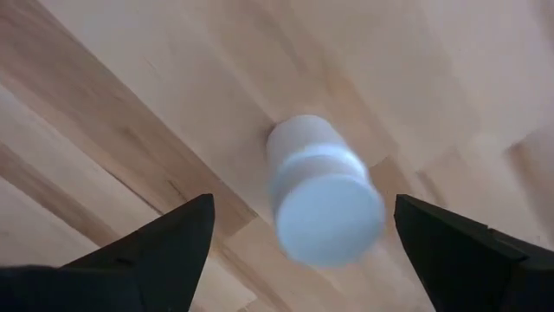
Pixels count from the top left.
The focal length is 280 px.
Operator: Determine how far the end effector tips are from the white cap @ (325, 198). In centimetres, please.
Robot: 2.2
